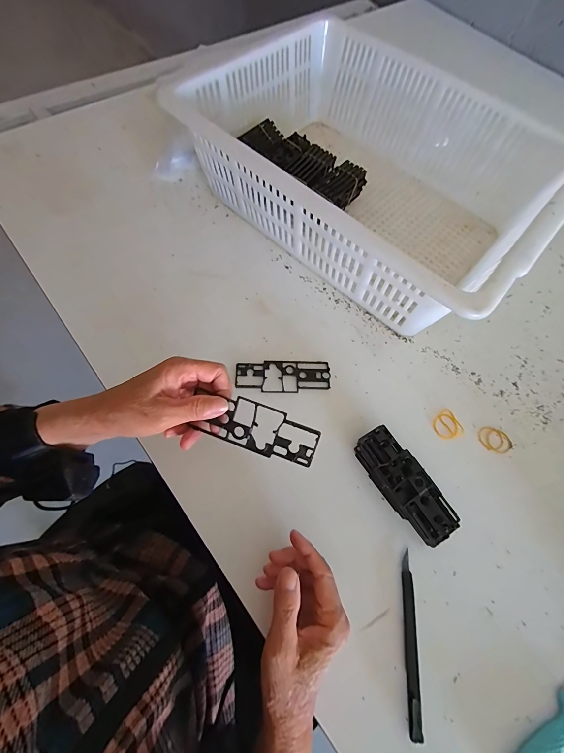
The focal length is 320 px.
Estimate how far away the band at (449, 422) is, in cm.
39.6
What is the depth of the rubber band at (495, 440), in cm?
39.2
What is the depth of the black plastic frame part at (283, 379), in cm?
40.7
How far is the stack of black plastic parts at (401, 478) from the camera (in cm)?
35.2
